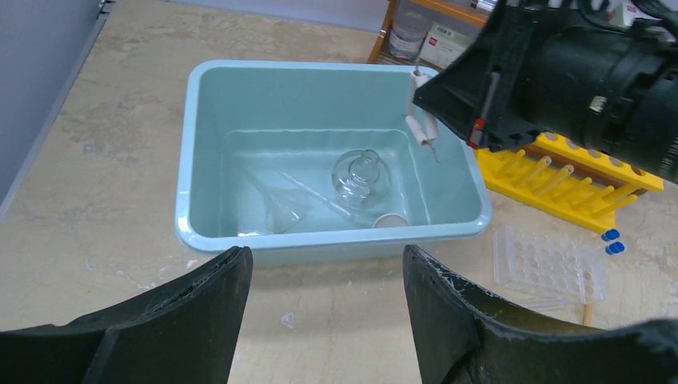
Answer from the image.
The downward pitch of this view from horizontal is 61°.
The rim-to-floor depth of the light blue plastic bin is 14.2 cm.
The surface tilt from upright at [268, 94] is 2°.
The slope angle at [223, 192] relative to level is 80°.
